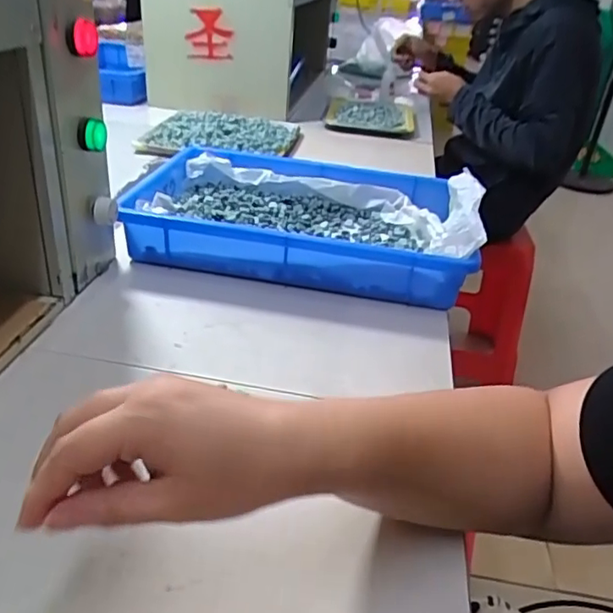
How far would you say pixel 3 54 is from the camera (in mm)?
412

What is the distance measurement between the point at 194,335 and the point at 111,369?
0.252 ft

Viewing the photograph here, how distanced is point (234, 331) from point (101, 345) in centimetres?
11.2

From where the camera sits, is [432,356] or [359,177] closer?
[432,356]

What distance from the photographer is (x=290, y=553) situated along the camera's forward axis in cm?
32.7

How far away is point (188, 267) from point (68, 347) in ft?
0.548

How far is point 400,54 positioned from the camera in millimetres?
1520

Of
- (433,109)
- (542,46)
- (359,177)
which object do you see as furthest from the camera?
(433,109)

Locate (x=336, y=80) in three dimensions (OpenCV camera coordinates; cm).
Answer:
(10.5, -79.2, 200.3)

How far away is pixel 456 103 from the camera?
54.32 inches

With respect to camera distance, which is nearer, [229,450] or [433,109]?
[229,450]

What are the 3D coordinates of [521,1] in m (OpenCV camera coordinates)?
(0.501, -0.713, 1.333)

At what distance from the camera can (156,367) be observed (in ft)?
1.504

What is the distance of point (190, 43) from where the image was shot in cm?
114.7

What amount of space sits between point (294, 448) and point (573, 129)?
120.5cm

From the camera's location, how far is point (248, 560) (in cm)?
32.4

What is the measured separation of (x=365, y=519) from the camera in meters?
0.328

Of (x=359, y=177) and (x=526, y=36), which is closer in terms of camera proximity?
(x=359, y=177)

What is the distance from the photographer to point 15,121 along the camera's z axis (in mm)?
440

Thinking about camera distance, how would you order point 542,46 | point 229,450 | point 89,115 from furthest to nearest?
point 542,46 → point 89,115 → point 229,450

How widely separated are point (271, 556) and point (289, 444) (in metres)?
0.108

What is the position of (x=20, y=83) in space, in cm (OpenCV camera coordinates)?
(-21.2, -16.5, 42.2)

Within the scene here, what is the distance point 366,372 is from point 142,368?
0.184 meters
